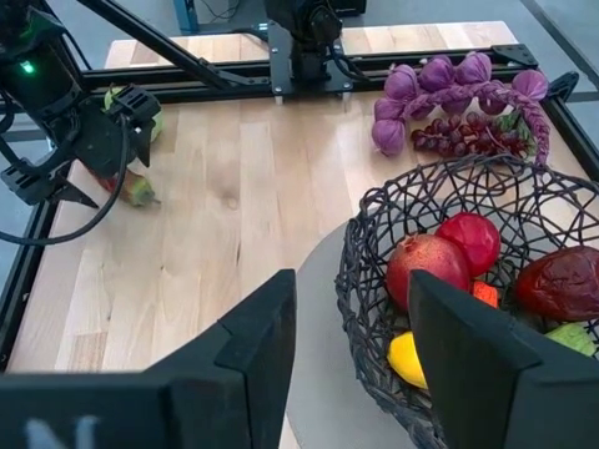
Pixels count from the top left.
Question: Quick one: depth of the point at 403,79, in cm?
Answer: 56.6 cm from the camera.

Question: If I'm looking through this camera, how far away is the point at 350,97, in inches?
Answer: It's about 25.5 in away.

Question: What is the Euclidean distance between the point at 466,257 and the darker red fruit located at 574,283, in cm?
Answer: About 9.7 cm apart.

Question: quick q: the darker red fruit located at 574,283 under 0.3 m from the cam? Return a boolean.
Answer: False

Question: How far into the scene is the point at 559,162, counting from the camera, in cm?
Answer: Close to 55.7 cm.

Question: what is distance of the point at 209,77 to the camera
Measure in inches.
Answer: The camera is 25.4 in from the point at 209,77.

